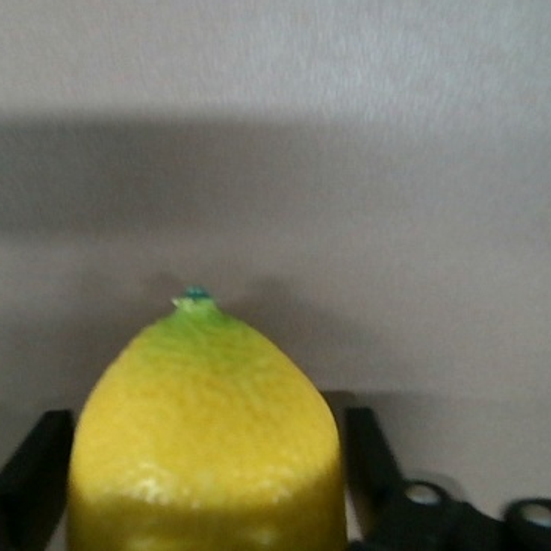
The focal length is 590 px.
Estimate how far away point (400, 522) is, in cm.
10.1
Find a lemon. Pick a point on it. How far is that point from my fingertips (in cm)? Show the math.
Where the fingertips would meet: pixel (210, 427), depth ≈ 16.4 cm
Lemon: pixel (206, 473), depth ≈ 10.3 cm
Forward = object depth - fingertip depth = 10.3 - 16.4 = -6.1 cm
Right of the fingertips ≈ 0.3 cm
Down from the fingertips ≈ -1.4 cm
Distance = √(forward² + right² + down²) = √((-6.1)² + 0.3² + (-1.4)²) = 6.3 cm
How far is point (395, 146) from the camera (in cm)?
14.4
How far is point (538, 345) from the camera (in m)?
0.152
